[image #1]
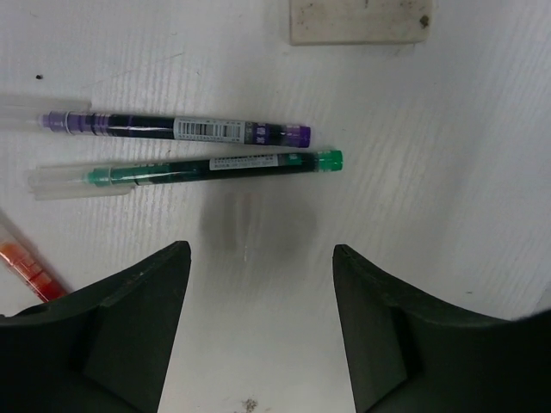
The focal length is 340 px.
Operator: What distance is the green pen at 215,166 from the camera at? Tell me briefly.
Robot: Roughly 14.6 cm from the viewpoint.
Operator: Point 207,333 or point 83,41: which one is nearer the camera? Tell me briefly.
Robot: Point 83,41.
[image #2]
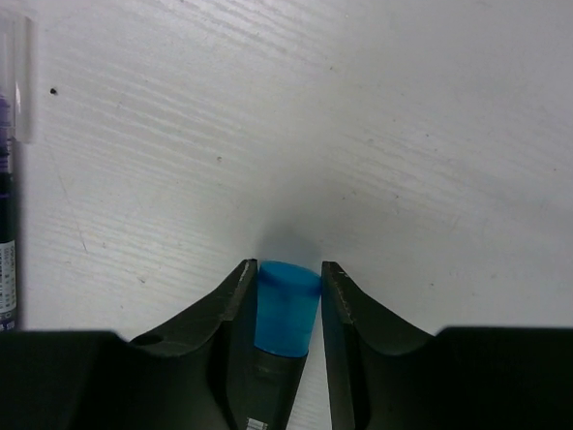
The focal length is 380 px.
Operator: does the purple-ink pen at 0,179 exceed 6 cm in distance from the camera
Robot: Yes
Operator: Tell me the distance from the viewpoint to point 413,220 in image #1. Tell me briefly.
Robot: About 16.5 cm.
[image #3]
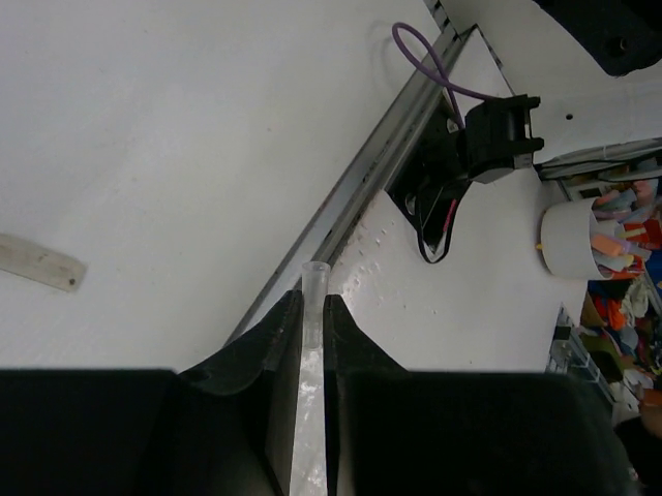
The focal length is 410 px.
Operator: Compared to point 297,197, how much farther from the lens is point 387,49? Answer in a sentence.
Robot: That's about 11.5 cm.
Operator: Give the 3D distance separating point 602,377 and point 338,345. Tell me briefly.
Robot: Just about 99.8 cm.
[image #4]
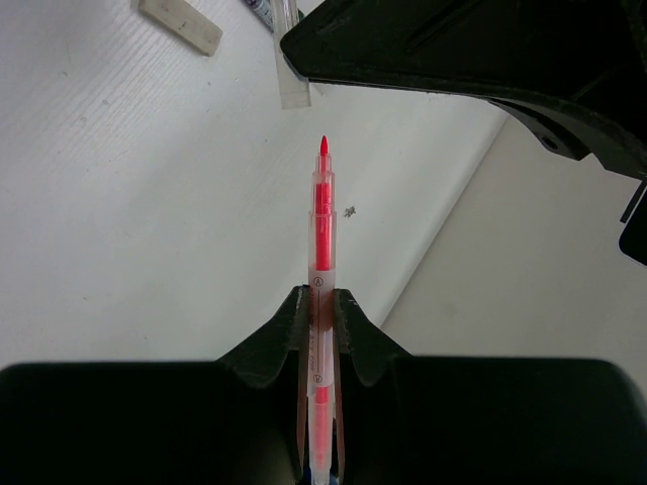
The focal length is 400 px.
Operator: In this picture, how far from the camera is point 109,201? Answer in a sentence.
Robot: It's 27.4 cm away.
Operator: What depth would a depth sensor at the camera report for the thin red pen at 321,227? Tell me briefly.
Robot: 13.7 cm, roughly.
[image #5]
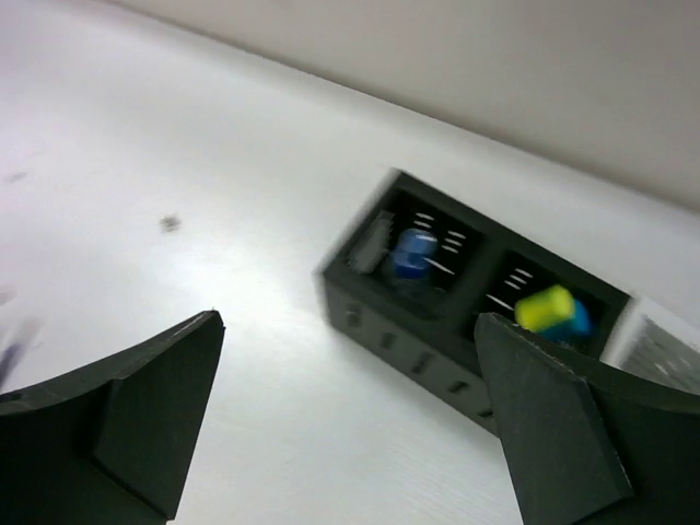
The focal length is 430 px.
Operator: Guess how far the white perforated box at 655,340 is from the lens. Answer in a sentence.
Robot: I'd estimate 29.1 cm.
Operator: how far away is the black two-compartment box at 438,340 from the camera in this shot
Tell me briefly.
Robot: Close to 27.8 cm.
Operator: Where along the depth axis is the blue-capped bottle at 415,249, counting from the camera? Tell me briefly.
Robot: 27.7 cm.
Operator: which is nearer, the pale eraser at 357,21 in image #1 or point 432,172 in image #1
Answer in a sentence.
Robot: The pale eraser at 357,21 in image #1 is in front.
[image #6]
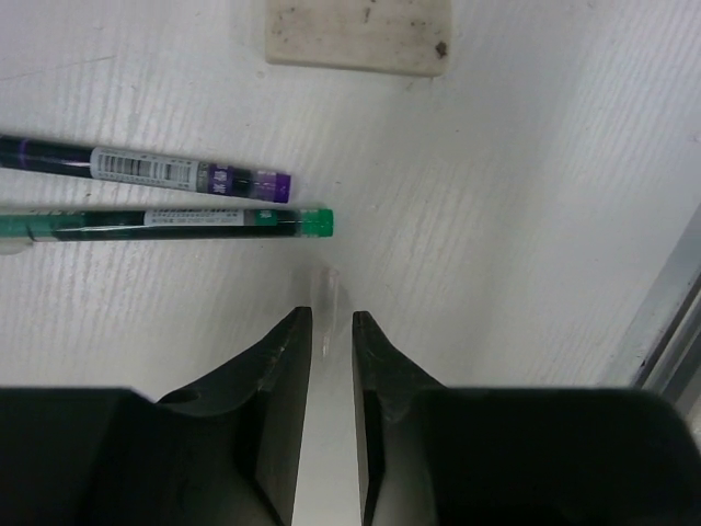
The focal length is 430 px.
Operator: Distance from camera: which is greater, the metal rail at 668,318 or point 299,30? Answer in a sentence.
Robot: The metal rail at 668,318 is farther.
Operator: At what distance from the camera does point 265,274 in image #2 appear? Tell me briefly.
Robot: Maybe 14.7 cm.
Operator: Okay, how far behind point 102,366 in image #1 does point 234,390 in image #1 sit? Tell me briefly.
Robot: Roughly 12.4 cm farther from the camera.
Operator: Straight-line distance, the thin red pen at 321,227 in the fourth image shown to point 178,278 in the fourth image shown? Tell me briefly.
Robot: approx 23.8 cm
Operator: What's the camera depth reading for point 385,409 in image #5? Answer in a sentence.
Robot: That's 38.2 cm.
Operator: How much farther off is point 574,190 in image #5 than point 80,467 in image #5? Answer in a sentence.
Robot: My estimate is 40.1 cm.
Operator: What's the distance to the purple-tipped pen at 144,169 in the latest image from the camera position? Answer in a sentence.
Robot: The purple-tipped pen at 144,169 in the latest image sits about 12.4 cm away.
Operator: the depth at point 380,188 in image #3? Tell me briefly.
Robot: 49.4 cm.
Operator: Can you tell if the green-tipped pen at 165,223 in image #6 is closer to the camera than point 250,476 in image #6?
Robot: No
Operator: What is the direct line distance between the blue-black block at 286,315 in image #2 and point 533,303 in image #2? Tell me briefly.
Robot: Somewhere around 11.1 cm.
